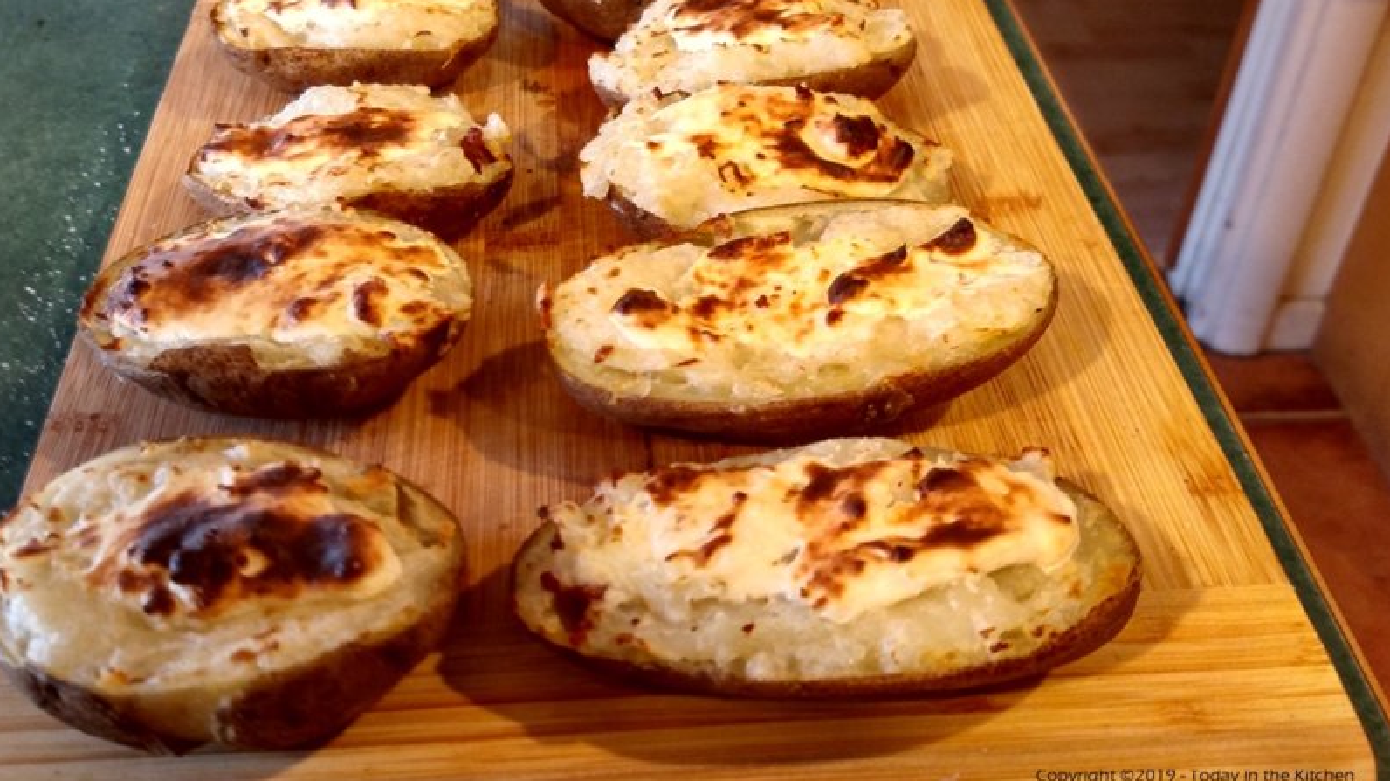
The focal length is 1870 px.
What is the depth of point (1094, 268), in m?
0.46
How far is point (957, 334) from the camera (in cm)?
40.6
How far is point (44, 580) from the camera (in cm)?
35.6
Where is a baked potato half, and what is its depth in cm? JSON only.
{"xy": [832, 575], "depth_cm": 35.3}
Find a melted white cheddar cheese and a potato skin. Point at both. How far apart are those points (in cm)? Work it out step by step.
Melted white cheddar cheese: pixel (816, 528), depth ≈ 36.2 cm
Potato skin: pixel (903, 684), depth ≈ 34.9 cm
Gap across the image ≈ 3.2 cm
Depth gap = 36.2 - 34.9 = 1.3 cm
Total distance = √(gap across the image² + depth gap²) = √(3.2² + 1.3²) = 3.5 cm
